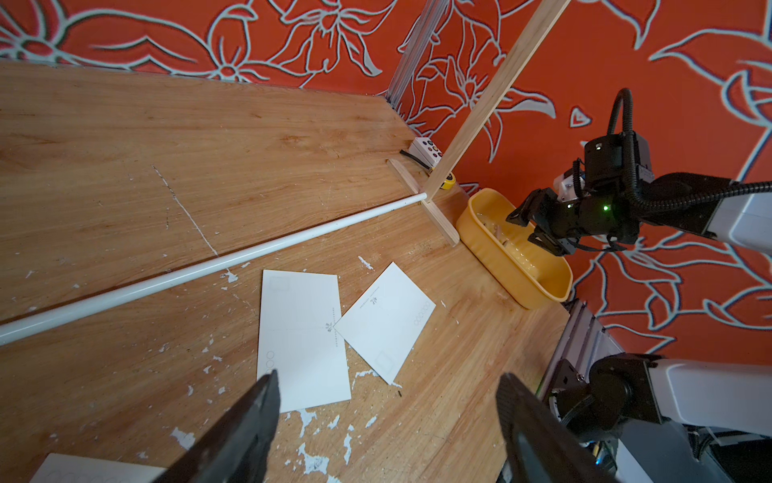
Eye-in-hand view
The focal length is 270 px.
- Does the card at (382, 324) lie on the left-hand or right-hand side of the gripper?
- Should be left.
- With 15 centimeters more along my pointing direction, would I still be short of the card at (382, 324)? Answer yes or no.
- yes
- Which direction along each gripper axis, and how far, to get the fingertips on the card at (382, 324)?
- Shift 1.1 centimeters to the left, 17.6 centimeters down and 20.9 centimeters forward.
